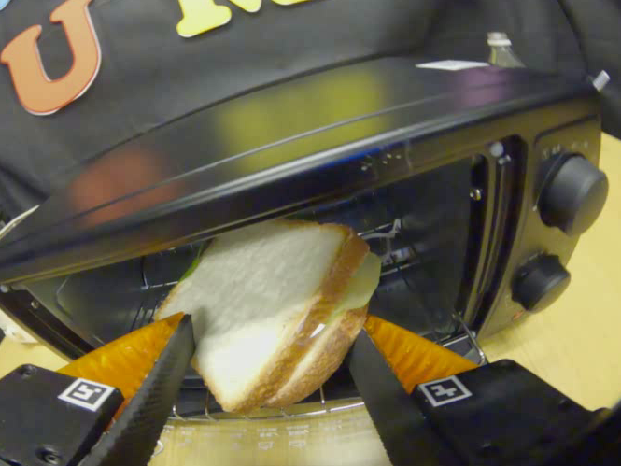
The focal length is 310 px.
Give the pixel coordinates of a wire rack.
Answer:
(409, 252)

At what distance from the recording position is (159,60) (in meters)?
0.442

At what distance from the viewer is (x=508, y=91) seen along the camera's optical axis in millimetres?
84

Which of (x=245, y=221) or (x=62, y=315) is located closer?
(x=245, y=221)

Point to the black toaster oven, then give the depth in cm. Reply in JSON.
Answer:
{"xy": [316, 168], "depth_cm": 7.6}

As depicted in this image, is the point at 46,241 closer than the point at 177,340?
Yes

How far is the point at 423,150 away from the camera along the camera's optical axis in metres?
0.076

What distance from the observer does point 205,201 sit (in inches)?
3.04

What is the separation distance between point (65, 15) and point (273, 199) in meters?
0.789

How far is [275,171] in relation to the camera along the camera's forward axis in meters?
0.076

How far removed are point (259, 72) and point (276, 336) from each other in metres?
0.535

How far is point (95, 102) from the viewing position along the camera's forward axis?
45.3cm

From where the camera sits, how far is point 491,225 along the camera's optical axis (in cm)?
10.7

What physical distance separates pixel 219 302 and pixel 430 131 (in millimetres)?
127

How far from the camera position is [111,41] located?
398 millimetres

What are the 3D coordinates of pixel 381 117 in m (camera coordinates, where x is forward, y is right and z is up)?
(0.088, 0.023, 0.041)

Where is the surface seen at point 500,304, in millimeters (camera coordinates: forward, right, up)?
(143, 107, -48)

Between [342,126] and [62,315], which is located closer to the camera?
[342,126]

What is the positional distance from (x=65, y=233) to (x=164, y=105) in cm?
52.5
